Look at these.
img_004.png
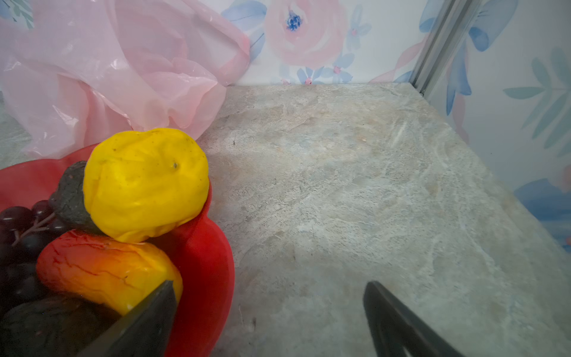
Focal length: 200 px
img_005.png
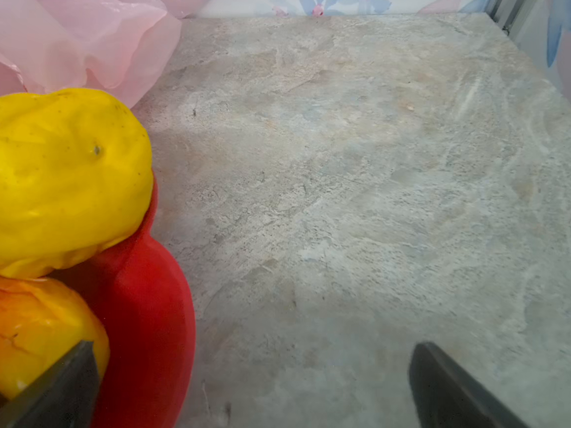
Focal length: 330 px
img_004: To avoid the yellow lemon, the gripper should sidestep right.
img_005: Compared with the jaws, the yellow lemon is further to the left in the image.
